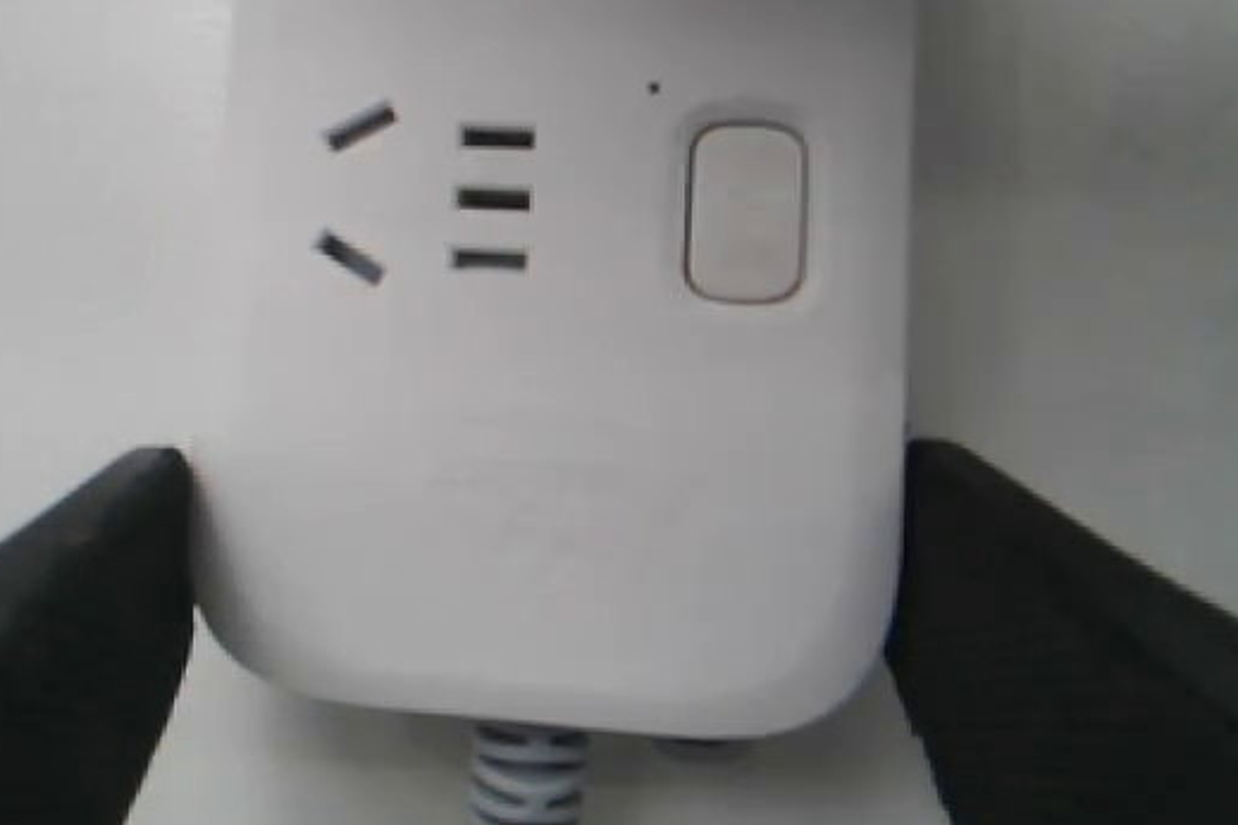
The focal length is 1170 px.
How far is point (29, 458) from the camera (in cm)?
14.6
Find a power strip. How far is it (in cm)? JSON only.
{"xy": [549, 449], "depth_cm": 11.1}
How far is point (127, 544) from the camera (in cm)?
9.7
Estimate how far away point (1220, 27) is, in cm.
13.8
